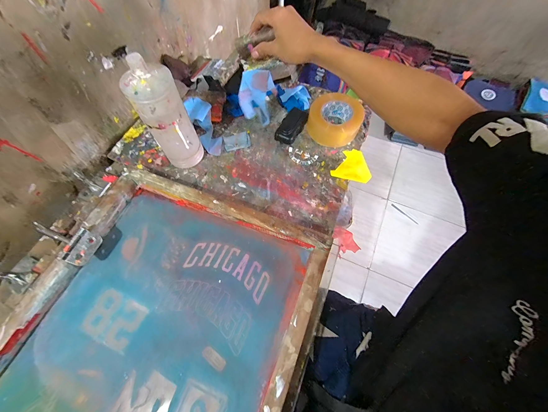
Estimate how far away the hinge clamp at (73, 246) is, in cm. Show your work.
Edge pixels: (34, 222), (93, 255)
Real size ≈ 12.3 cm
Size in the image = √((93 − 34)² + (255 − 222)²) = 68 px
Focal length ≈ 230 px
Depth = focal length × real size / size in the image = 230 × 12.3 / 68 = 41.6 cm
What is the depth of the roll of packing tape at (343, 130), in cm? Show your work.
Edge pixels: (307, 120), (364, 120)
Real size ≈ 14.0 cm
Size in the image = 364 − 307 = 57 px
Depth = focal length × real size / size in the image = 230 × 14.0 / 57 = 56.5 cm
